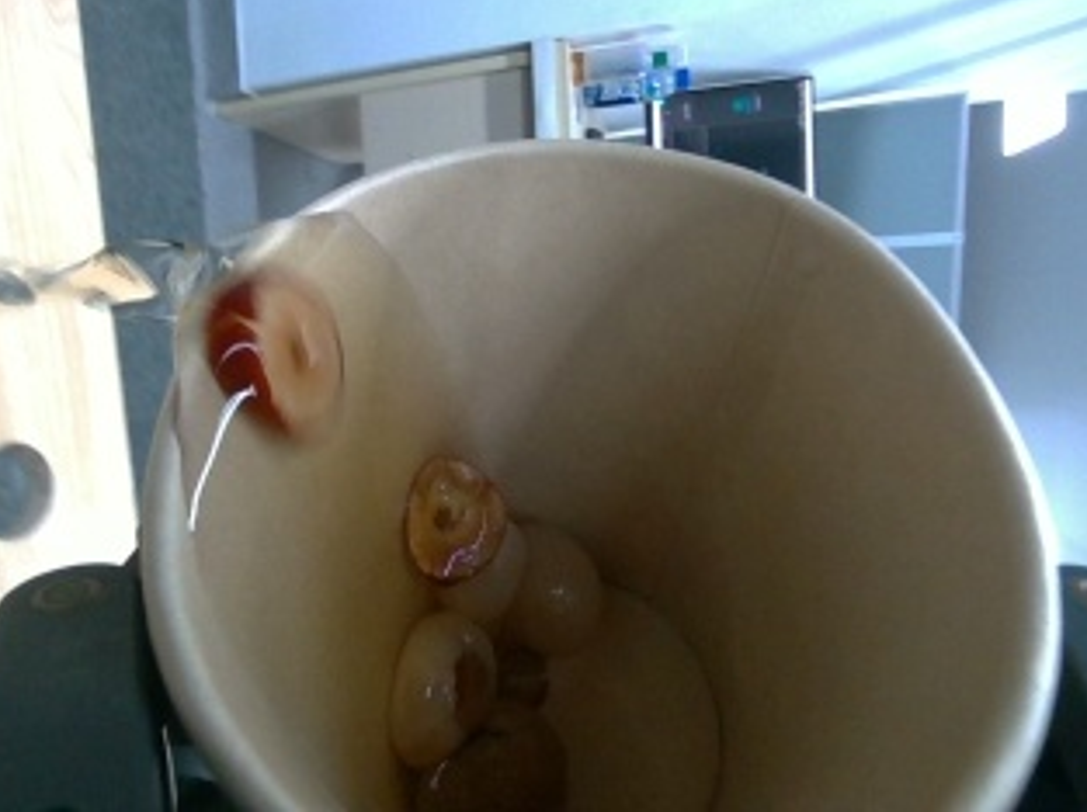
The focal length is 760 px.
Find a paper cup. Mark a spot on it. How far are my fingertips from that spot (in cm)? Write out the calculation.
Where the fingertips would meet: at (533, 439), depth ≈ 11.2 cm
Paper cup: at (644, 501), depth ≈ 14.6 cm
Ahead = object depth − fingertip depth = 14.6 − 11.2 = 3.4 cm
Right of the fingertips ≈ 2.4 cm
Down from the fingertips ≈ 1.4 cm
Distance = √(ahead² + right² + down²) = √(3.4² + 2.4² + 1.4²) = 4.4 cm
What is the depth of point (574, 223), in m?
0.107
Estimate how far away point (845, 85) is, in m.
1.704
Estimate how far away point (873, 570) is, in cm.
8.4
